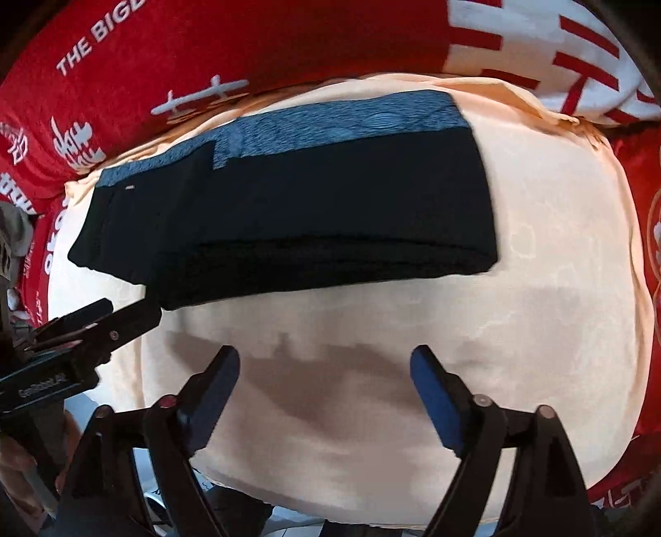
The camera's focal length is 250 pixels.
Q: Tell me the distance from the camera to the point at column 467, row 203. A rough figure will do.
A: roughly 15 cm
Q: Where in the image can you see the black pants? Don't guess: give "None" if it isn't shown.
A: column 313, row 215
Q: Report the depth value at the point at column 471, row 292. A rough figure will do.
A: roughly 17 cm
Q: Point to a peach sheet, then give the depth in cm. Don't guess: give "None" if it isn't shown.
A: column 537, row 289, 16 cm
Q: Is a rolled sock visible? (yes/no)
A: no
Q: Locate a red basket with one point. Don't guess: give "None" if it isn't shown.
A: None
